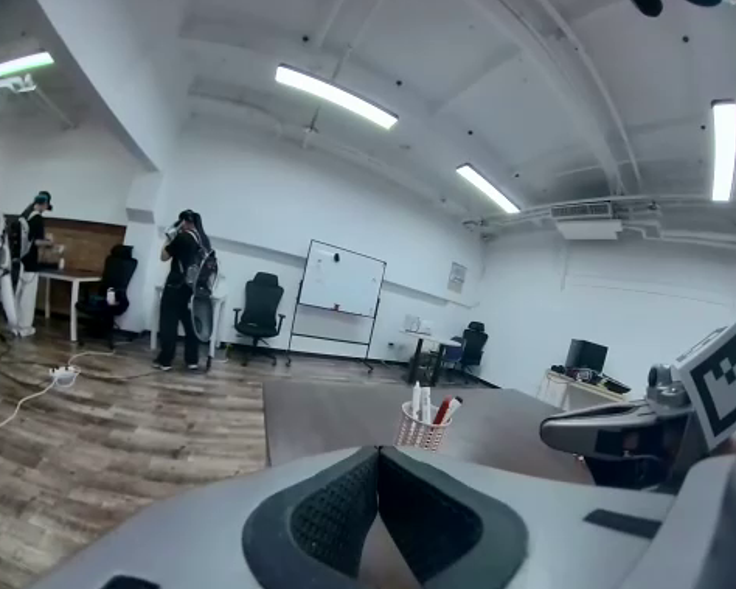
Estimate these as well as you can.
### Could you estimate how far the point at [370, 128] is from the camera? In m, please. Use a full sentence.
Looking through the camera, the point at [370, 128] is about 2.95 m away.

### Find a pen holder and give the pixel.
[418, 426]

